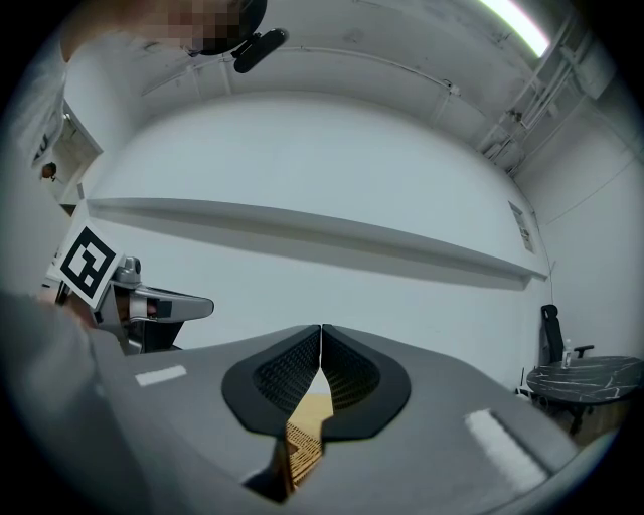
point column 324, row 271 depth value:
693 mm
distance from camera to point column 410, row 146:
888 mm
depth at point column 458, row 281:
734 mm
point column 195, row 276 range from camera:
616 mm
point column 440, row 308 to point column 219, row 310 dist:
1097 mm
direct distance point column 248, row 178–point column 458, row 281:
1298 mm
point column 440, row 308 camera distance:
671 mm
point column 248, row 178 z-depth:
643 mm
